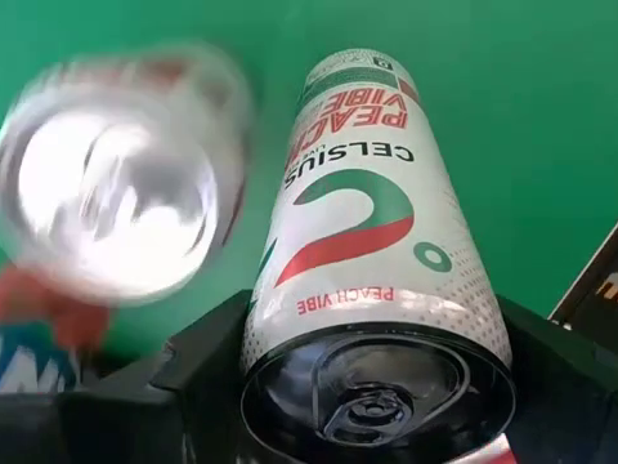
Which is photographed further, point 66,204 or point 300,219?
point 66,204

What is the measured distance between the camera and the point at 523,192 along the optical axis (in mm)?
250

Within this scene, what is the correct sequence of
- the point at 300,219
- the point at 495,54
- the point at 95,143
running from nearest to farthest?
the point at 300,219 → the point at 95,143 → the point at 495,54

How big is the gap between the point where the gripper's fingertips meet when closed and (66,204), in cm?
9.7

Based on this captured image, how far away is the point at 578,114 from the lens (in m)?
0.23

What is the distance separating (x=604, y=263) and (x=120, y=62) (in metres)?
0.32

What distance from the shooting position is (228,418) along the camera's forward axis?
0.08 meters

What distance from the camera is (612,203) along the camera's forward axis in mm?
259

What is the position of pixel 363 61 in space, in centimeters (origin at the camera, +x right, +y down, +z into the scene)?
(2.0, -6.3, 15.4)

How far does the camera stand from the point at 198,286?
0.26m

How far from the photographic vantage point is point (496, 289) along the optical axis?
284mm

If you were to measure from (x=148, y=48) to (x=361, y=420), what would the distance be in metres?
0.19

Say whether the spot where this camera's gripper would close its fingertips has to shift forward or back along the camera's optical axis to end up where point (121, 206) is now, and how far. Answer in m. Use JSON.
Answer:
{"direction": "forward", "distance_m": 0.024}

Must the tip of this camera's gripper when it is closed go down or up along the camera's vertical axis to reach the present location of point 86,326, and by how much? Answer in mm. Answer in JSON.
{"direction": "down", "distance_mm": 36}

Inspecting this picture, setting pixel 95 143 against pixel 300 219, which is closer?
pixel 300 219

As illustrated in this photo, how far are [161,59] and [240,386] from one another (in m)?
0.17

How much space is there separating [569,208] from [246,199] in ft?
0.67

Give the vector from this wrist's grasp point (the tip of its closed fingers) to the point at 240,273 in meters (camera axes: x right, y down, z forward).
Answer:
(-0.057, 0.006, 0.149)

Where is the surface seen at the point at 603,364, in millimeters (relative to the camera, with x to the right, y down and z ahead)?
(48, 21, 64)

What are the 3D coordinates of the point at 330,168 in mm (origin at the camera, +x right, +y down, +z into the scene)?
(5, -15, 101)

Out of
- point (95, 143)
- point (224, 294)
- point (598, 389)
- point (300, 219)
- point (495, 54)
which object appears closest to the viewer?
point (598, 389)

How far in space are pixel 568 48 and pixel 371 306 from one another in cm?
22.2

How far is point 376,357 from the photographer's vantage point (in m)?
0.07

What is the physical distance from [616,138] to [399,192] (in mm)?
227

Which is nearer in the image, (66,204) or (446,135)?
(66,204)

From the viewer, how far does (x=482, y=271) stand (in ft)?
0.28

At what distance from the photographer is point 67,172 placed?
5.11 inches
